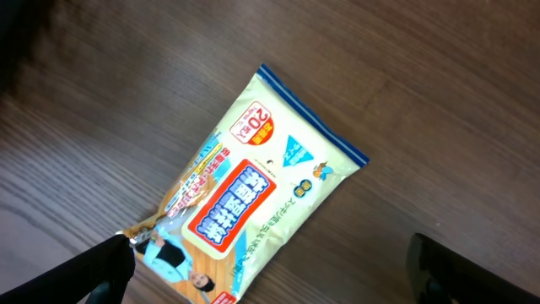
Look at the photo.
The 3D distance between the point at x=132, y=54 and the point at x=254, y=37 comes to 12.5cm.
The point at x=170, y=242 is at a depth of 24.7cm.
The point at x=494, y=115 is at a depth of 27.6cm.
